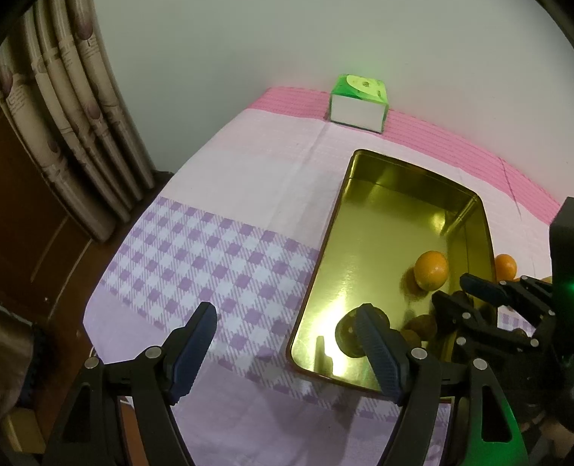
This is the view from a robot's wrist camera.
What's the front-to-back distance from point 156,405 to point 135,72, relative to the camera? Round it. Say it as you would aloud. Forty-six centimetres
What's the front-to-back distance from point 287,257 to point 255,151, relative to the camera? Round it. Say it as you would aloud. Nine centimetres
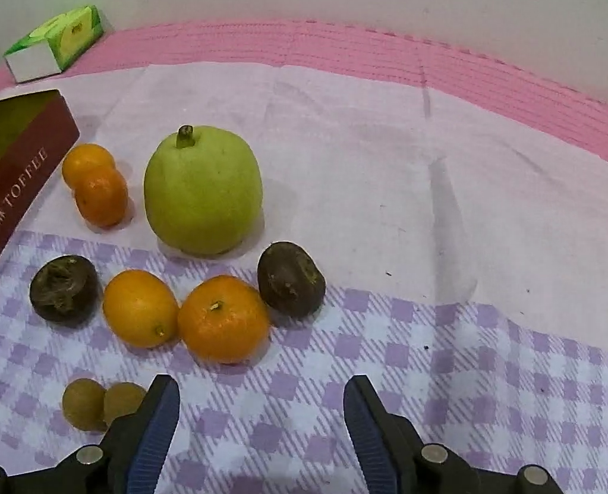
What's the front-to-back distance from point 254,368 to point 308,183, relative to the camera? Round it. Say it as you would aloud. Seven centimetres
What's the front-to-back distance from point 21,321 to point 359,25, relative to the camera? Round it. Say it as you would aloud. Twenty-four centimetres
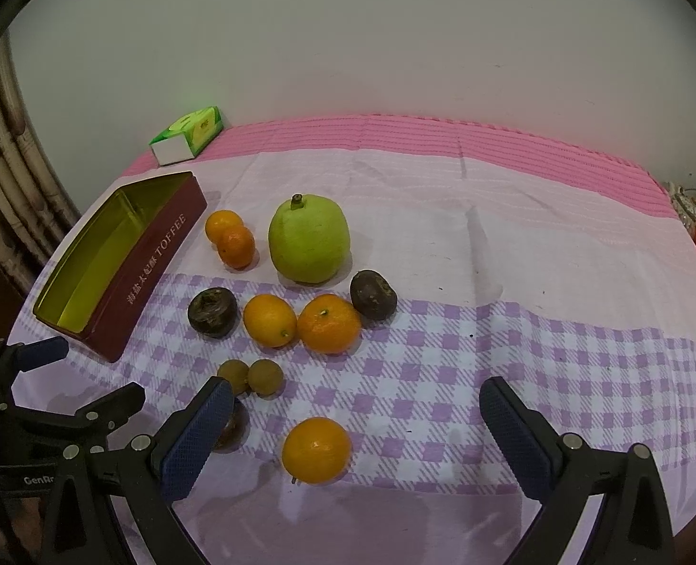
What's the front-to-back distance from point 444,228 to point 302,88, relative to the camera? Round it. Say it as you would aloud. Seventeen centimetres
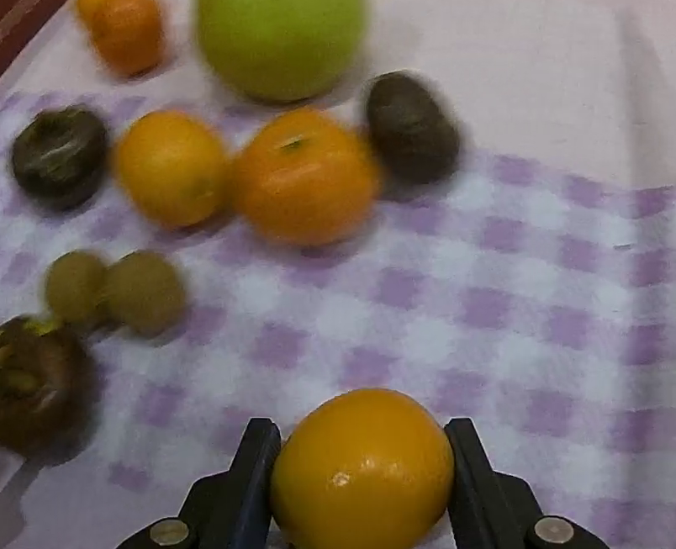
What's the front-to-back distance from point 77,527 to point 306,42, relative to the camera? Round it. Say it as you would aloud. Three centimetres
